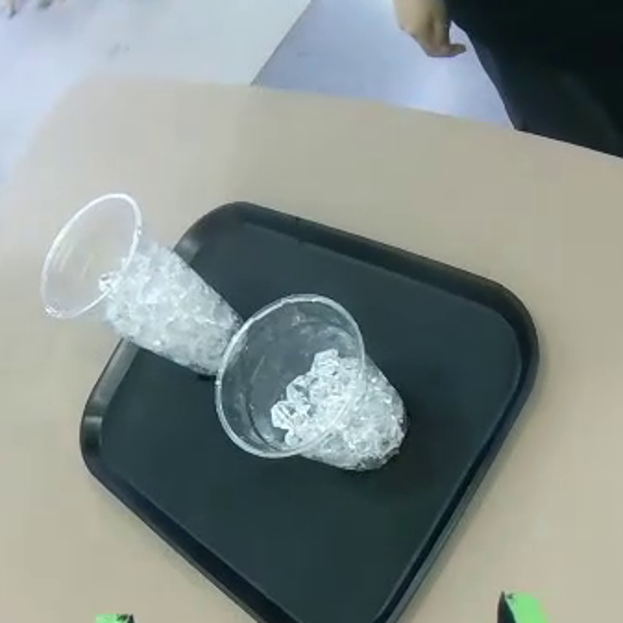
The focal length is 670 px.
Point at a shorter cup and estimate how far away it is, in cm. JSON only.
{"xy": [324, 403], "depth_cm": 37.3}
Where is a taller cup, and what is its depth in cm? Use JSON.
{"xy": [130, 291], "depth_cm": 42.2}
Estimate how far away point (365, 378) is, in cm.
37.0
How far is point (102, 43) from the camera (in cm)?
282.9
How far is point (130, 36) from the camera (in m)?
2.682
